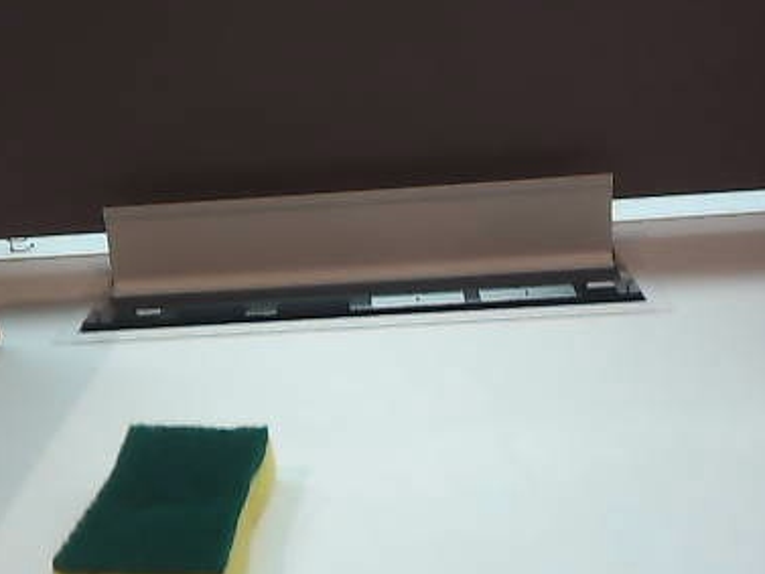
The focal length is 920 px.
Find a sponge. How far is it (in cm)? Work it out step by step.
Location: (155, 556)
Endpoints: (77, 524), (253, 530)
Size in pixels = √((253 - 77)² + (530 - 524)²) = 176 px
Actual size ≈ 7.4 cm
Distance = focal length · actual size / size in pixels = 920 · 7.4 / 176 = 38.7 cm
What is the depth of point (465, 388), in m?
0.52
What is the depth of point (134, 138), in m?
0.70
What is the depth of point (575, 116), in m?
0.68
